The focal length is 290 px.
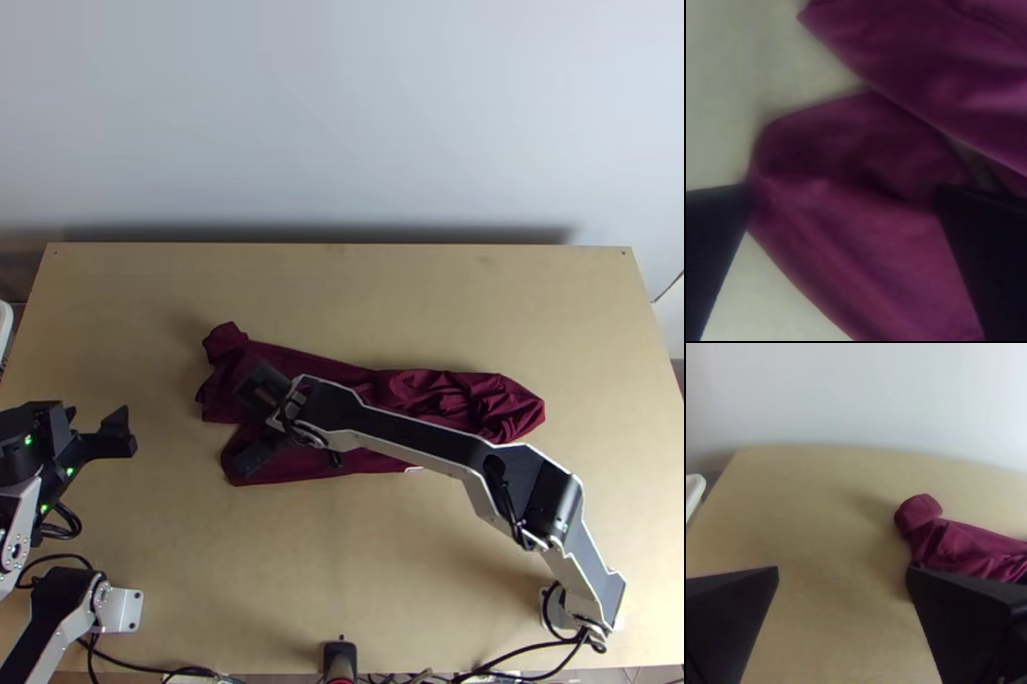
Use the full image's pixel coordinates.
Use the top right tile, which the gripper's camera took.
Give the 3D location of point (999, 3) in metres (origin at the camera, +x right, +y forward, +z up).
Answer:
(0.080, 0.123, 0.087)

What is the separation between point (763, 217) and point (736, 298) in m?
0.063

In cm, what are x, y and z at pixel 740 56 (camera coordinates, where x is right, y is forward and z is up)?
(-8.0, 17.3, 7.5)

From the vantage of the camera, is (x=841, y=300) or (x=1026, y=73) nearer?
(x=1026, y=73)

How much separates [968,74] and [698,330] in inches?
5.85

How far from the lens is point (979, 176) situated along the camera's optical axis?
135 mm

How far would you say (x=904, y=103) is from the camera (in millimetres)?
136

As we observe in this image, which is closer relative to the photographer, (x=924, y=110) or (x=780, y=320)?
(x=924, y=110)

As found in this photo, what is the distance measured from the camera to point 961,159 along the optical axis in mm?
136

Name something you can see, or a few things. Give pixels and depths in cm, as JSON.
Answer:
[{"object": "maroon shirt", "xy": [901, 286], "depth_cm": 13.2}]

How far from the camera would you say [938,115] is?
12.9 centimetres

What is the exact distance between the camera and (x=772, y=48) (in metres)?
0.167

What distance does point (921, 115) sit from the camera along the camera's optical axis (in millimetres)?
133

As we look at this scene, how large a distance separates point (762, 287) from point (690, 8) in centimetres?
23.0

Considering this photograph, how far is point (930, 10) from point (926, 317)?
0.517 feet

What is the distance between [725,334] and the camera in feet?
0.530

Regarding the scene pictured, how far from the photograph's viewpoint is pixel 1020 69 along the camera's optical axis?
0.108 meters
